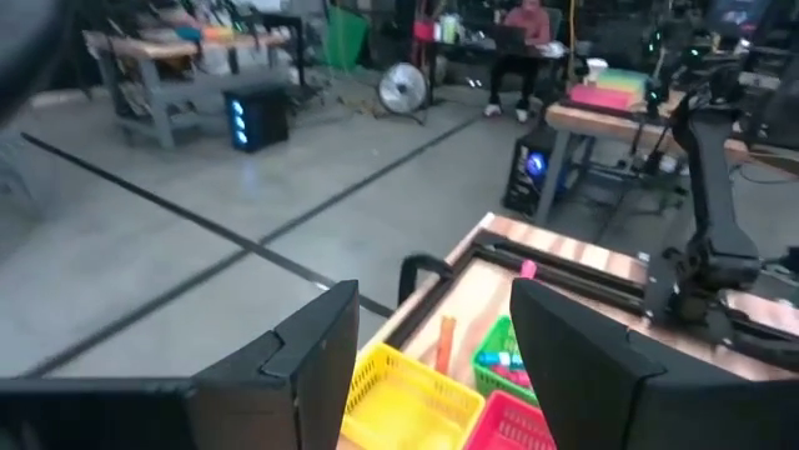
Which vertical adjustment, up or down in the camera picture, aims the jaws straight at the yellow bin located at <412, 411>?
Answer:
down
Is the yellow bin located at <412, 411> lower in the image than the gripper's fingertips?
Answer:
yes
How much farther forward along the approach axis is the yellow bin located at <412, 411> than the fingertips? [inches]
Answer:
11.7 inches
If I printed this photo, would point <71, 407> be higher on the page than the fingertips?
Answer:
no
